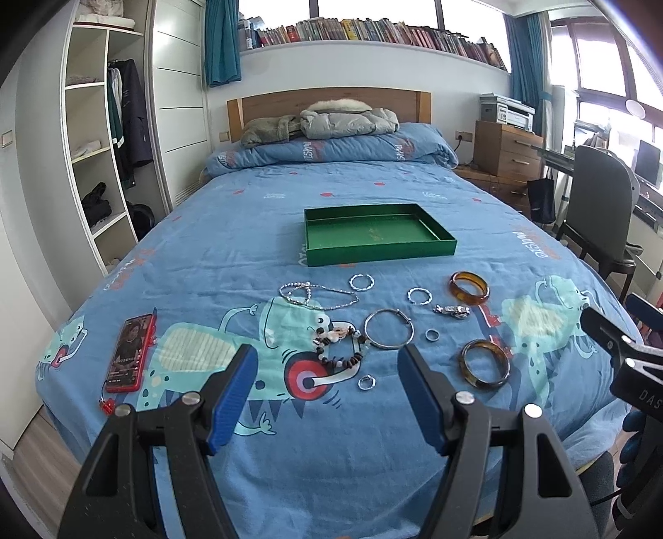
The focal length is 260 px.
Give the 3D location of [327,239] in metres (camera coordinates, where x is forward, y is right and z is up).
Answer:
(0.545, -0.003, 0.087)

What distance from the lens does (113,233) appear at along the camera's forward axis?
1046 mm

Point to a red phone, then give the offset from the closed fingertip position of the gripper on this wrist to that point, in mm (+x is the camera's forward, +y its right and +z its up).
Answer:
(129,353), offset (178, -323, -85)

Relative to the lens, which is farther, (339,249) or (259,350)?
(339,249)

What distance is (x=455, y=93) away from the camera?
1.461 m

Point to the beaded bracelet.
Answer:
[340, 344]

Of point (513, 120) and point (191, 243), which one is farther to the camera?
point (513, 120)

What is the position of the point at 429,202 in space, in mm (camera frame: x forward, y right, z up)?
(762, 333, 254)

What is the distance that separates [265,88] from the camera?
1.502 meters

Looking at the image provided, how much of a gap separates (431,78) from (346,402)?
2.219 metres

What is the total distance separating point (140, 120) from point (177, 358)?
143.6 cm

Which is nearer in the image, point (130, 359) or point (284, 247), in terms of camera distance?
point (130, 359)

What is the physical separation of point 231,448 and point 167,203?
1572mm

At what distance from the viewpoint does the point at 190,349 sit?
323 mm

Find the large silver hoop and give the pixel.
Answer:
(388, 328)

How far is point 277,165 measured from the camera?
1.367m

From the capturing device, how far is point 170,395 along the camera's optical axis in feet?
0.858

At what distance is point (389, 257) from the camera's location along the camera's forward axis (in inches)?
18.22

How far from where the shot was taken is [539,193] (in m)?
1.315

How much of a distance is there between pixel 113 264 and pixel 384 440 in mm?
1602
